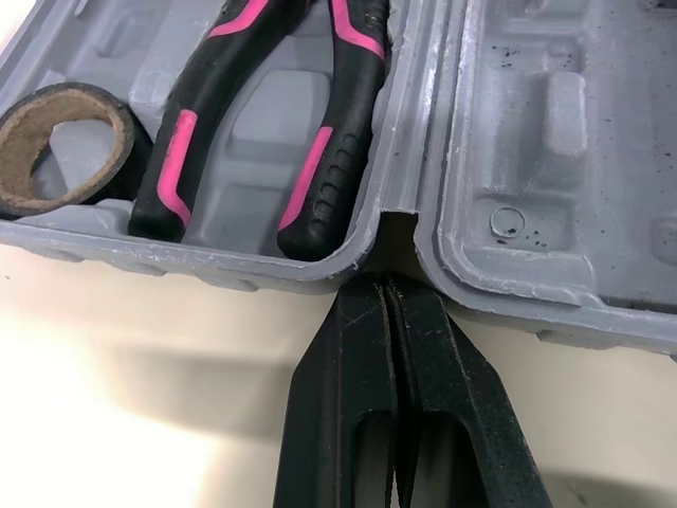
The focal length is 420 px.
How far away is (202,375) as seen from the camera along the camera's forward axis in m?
0.097

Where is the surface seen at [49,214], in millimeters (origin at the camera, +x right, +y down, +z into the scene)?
(-69, -9, 99)

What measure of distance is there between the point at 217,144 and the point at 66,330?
0.200 ft

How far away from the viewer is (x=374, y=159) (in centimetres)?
8.5

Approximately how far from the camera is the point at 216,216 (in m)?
0.105

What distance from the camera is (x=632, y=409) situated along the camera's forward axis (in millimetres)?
83

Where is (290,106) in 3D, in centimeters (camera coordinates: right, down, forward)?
(-1.3, -4.0, 11.3)

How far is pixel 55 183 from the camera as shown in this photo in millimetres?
116

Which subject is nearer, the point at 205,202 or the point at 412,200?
the point at 412,200

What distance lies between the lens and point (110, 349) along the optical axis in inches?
4.00

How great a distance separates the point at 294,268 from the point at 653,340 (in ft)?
0.205

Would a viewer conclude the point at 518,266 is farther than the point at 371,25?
No

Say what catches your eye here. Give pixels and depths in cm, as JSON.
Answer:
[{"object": "tape roll", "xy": [22, 152], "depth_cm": 11.6}]

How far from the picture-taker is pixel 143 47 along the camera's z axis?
133mm

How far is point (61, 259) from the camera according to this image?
0.351ft

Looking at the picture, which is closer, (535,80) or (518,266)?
(518,266)

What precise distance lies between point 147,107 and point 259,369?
0.248 ft

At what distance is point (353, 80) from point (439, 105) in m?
0.021
